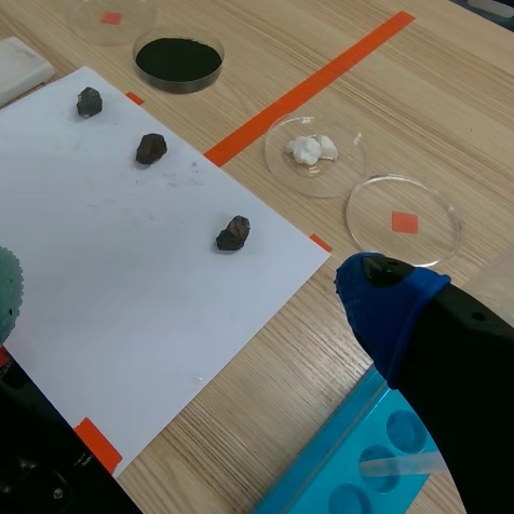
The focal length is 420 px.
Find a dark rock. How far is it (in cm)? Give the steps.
Pixel: (152, 148)
Opposite edges: (137, 149), (166, 149)
Apparent size = 166 - 137 = 29 px
Real size ≈ 2.4 cm
Depth = focal length × real size / apparent size = 420 × 2.4 / 29 = 34.8 cm
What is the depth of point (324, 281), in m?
0.31
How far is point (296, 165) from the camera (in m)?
0.36
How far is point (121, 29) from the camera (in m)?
0.44
